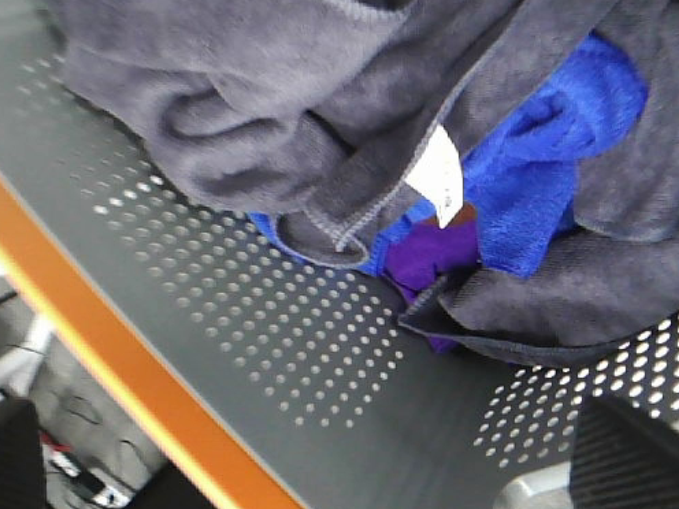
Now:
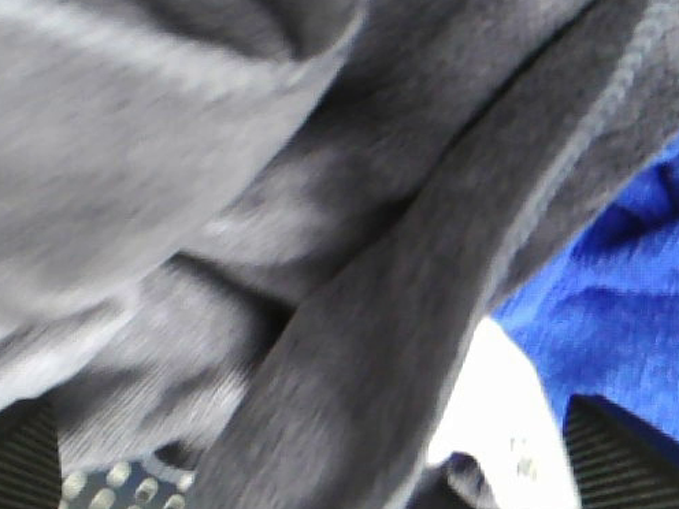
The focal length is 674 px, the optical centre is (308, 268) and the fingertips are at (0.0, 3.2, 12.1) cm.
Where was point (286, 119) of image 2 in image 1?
[381, 34]
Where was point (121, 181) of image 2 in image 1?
[311, 48]
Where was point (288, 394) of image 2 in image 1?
[357, 165]
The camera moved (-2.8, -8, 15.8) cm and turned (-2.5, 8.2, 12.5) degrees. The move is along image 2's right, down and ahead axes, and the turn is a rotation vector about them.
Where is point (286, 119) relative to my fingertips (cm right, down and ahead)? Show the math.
In image 1: (381, 34)
Lens distortion: small
With the camera's turn undone = (381, 34) rotated by (2.5, -8.2, -12.5) degrees = (229, 1)
Parallax in y = 1 - 119 = -118 px
Pixels from centre = 1 - 268 = -267 px
Depth = (focal length · move down - pixels from centre · move ahead) / parallax = (674 · (-8) - (-267) · 15.8) / (-118) = (-5392 - (-4218.6)) / (-118) = -1173.4 / (-118) = 9.9 cm
Right of the camera = (x - centre x) · depth / focal length = (286 - 308) · 9.9 / 674 = -0.3 cm
Down from the camera = (y - centre y) · depth / focal length = (119 - 268) · 9.9 / 674 = -2.2 cm
Offset = (right, down, depth) - fingertips = (-0.3, -2.2, 9.9) - (0.0, 3.2, 12.1) = (-0.3, -5.4, -2.2) cm
Between the fingers? no
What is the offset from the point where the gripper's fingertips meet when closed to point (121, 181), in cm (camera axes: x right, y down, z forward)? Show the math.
In image 1: (311, 48)
Lens distortion: small
With the camera's turn undone = (311, 48) rotated by (2.5, -8.2, -12.5) degrees = (161, 27)
Parallax in y = 27 - 181 = -154 px
Pixels from centre = 27 - 268 = -241 px
Depth = (focal length · move down - pixels from centre · move ahead) / parallax = (674 · (-8) - (-241) · 15.8) / (-154) = (-5392 - (-3807.8)) / (-154) = -1584.2 / (-154) = 10.3 cm
Right of the camera = (x - centre x) · depth / focal length = (121 - 308) · 10.3 / 674 = -2.9 cm
Down from the camera = (y - centre y) · depth / focal length = (181 - 268) · 10.3 / 674 = -1.3 cm
Offset = (right, down, depth) - fingertips = (-2.9, -1.3, 10.3) - (0.0, 3.2, 12.1) = (-2.9, -4.5, -1.8) cm
Between the fingers? no
